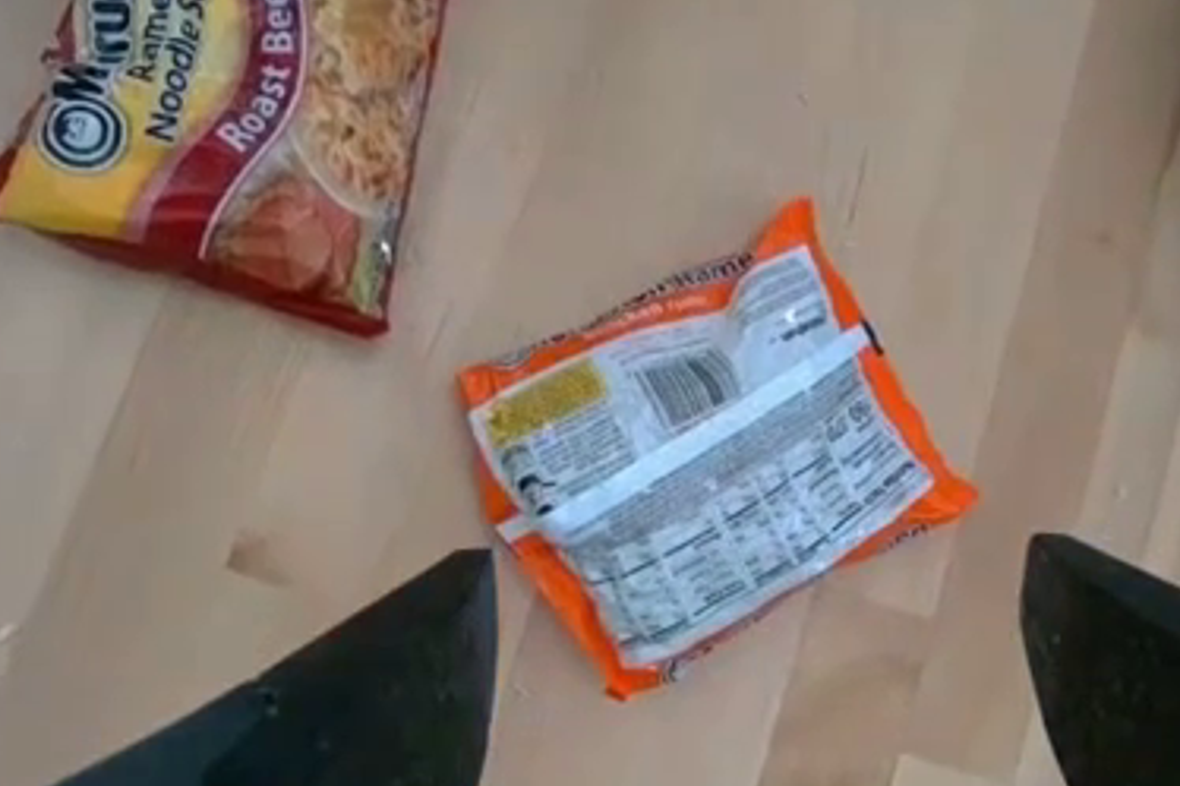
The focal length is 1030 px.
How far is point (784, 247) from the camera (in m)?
0.357
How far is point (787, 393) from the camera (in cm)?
34.1
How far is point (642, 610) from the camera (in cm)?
31.5
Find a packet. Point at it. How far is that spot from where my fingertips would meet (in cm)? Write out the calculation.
Where the fingertips would meet: at (751, 603), depth ≈ 10.9 cm
Packet: at (708, 462), depth ≈ 32.1 cm
Forward = object depth − fingertip depth = 32.1 − 10.9 = 21.2 cm
Right of the fingertips ≈ 0.7 cm
Down from the fingertips ≈ -0.8 cm
Total distance = √(forward² + right² + down²) = √(21.2² + 0.7² + (-0.8)²) = 21.2 cm
